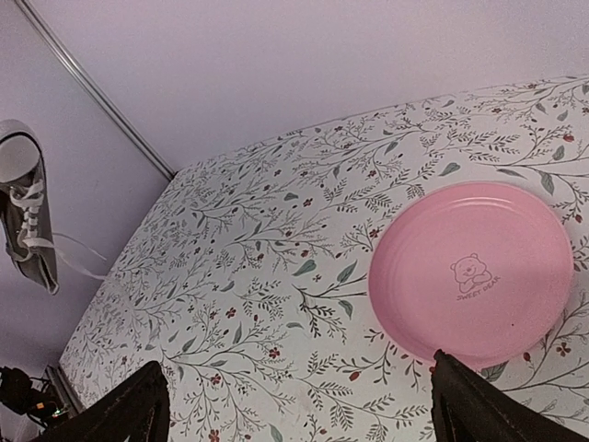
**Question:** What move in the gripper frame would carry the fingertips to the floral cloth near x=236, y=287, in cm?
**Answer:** 8.6 centimeters to the left, then 18.8 centimeters down, then 29.4 centimeters forward

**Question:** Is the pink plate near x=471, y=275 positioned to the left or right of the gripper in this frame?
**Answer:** right

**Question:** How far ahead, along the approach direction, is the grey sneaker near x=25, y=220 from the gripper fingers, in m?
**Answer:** 0.190 meters

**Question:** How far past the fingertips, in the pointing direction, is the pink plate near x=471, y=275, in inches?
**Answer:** 5.9 inches

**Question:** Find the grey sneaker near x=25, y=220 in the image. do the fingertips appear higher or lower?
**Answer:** lower

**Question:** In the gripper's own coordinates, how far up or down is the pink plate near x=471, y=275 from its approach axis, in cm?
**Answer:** 7.1 centimeters down

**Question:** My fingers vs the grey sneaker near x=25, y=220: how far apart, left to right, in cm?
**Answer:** 32.3 centimeters to the left

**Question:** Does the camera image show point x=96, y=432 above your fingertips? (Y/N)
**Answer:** N

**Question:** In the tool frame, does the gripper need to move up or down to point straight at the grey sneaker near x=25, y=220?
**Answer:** down

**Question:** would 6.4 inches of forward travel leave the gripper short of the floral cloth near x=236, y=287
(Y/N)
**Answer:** Y

